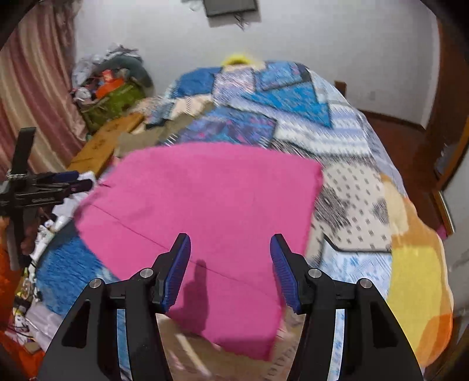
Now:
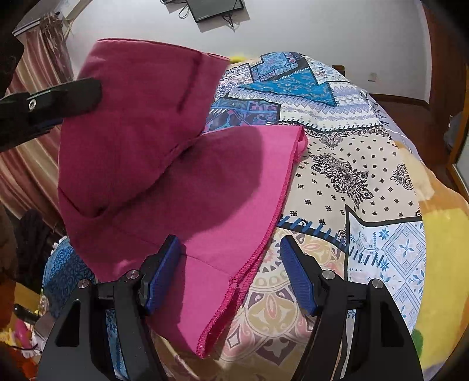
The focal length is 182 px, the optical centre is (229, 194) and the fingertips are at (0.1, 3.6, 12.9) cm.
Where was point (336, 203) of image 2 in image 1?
[314, 230]
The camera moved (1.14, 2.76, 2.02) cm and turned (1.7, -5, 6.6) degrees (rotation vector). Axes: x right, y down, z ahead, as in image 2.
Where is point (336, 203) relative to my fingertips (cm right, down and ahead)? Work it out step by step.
Match in image 1: (314, 230)
Lens distortion: too large to triangulate
Depth: about 16.3 cm
Right of the camera: about 11.0 cm
Down from the camera: about 0.9 cm
From the fingertips = (right, down, depth) - fingertips = (11.0, 0.9, 16.3) - (0.1, 3.6, 12.9) = (10.9, -2.7, 3.4) cm
Between the fingers? no
